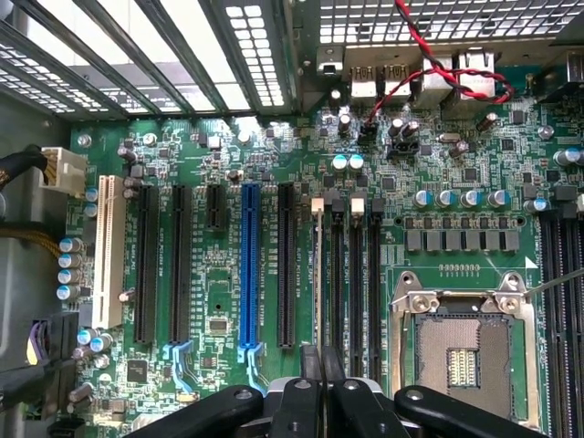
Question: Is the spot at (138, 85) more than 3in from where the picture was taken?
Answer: Yes.

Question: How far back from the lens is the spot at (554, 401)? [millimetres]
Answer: 187mm.

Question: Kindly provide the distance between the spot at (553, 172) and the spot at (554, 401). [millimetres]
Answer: 123mm.

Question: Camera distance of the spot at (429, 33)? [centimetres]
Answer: 16.6cm.

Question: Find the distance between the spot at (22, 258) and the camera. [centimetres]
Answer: 19.4cm.

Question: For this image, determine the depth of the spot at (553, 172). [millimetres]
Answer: 197mm.

